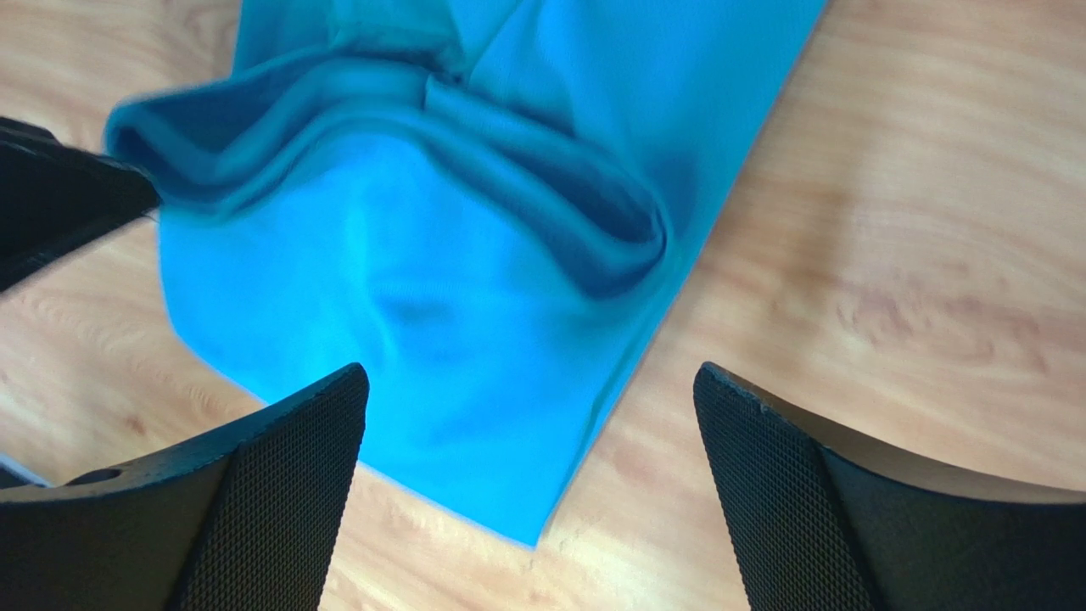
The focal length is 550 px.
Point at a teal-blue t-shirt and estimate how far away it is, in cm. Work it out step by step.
Location: (422, 332)
Opposite edges: (236, 35), (684, 282)
Size in the image = √((684 − 236)² + (282 − 35)²) = 512 px
Actual size ≈ 20.3 cm
Distance from the camera = focal length × actual size / size in the image = 550 × 20.3 / 512 = 21.8 cm
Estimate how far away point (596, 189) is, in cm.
18.1
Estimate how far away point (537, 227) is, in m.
0.187
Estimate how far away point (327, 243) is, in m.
0.221
